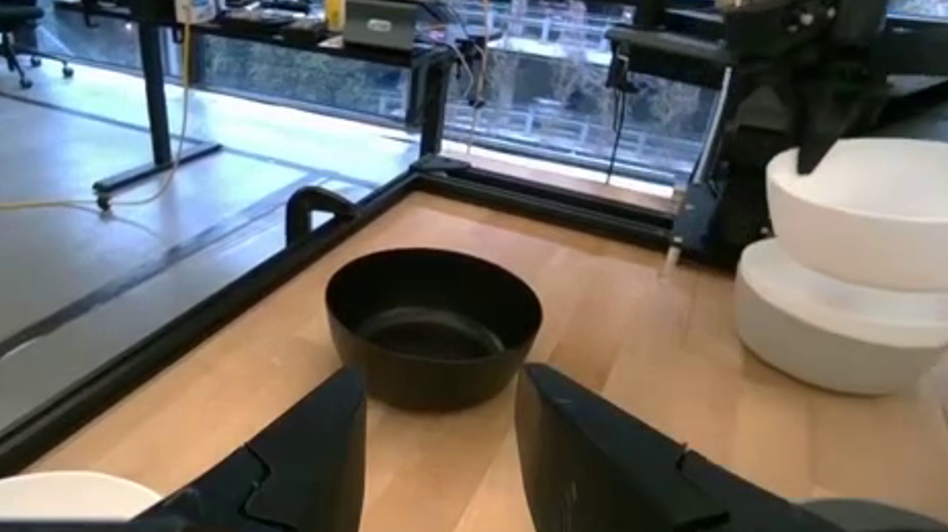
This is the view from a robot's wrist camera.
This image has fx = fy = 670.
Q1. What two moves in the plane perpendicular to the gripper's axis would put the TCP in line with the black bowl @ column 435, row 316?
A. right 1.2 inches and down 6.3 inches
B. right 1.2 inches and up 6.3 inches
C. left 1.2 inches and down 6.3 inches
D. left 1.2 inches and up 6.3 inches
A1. A.

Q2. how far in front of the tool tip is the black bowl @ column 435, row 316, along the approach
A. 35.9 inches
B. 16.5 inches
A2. B.

